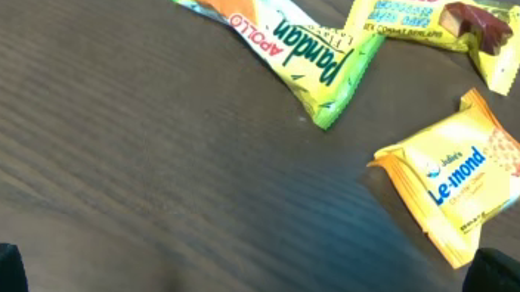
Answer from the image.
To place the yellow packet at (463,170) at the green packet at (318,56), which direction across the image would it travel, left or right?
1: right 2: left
2
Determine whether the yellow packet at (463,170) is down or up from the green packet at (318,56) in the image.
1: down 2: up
1
